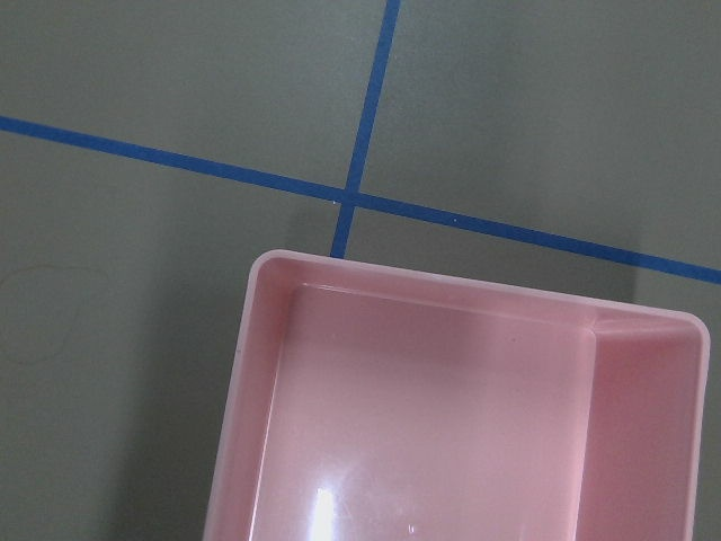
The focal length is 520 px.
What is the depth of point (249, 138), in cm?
38.1
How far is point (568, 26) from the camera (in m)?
0.397
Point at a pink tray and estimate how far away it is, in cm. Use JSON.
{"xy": [409, 405], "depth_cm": 36.0}
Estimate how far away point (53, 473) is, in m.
0.356
